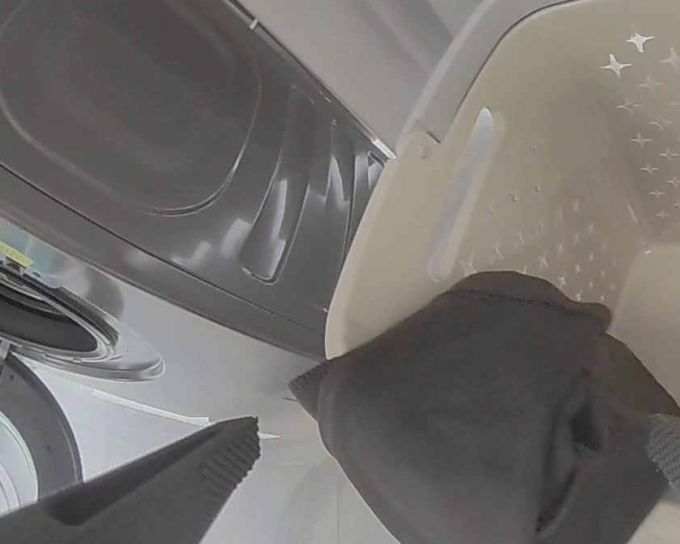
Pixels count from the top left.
Which is further into the scene, the garment seen at <469, 454> or the spot at <244, 334>?
Answer: The spot at <244, 334>
How much farther than the spot at <513, 110> is the spot at <645, 196> from the camera? I need it in m.
Answer: 0.086 m
Find which of the spot at <320, 202> and the spot at <604, 76> lies farther from the camera.
Answer: The spot at <320, 202>
Depth reading at the spot at <350, 315>? I need it in m.
Answer: 0.189 m
camera to the spot at <92, 183> distance pls
I need it in m.
Answer: 0.325 m
